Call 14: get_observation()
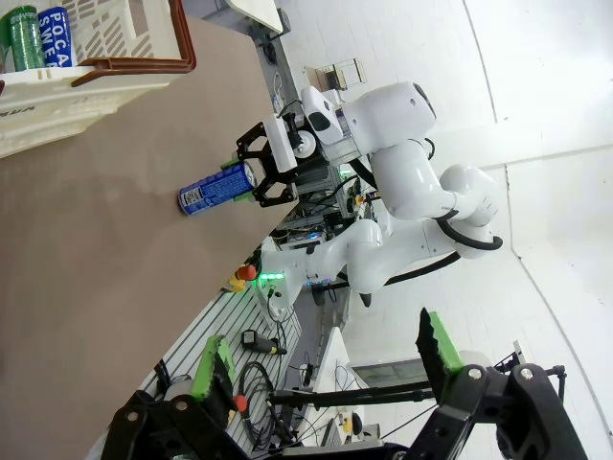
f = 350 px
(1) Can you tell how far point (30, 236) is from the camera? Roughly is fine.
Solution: 0.30 m
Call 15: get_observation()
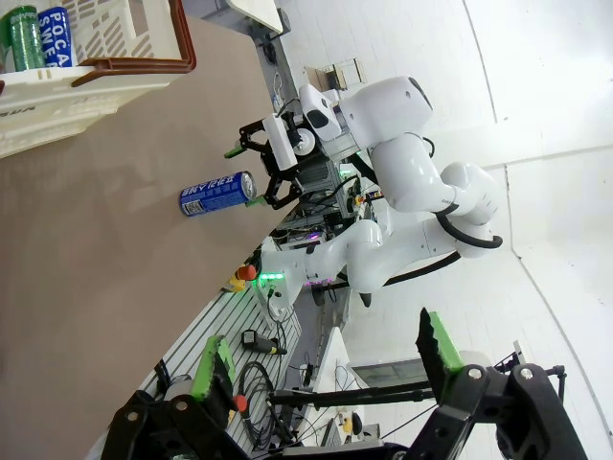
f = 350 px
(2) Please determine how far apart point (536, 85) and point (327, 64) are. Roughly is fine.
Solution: 2.48 m
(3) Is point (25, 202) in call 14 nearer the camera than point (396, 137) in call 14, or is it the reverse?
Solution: Point (25, 202) in call 14
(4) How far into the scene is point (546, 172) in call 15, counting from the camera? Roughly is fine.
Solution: 3.45 m
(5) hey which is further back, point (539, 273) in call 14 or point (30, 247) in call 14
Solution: Point (539, 273) in call 14
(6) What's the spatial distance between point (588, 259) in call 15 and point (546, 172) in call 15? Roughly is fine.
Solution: 1.19 m
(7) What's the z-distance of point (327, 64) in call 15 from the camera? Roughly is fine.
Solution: 3.80 m
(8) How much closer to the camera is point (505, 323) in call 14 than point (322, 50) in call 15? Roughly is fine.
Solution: 0.62 m
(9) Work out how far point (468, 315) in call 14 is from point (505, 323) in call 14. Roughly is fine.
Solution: 0.45 m
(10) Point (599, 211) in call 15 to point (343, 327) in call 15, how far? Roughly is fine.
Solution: 3.70 m
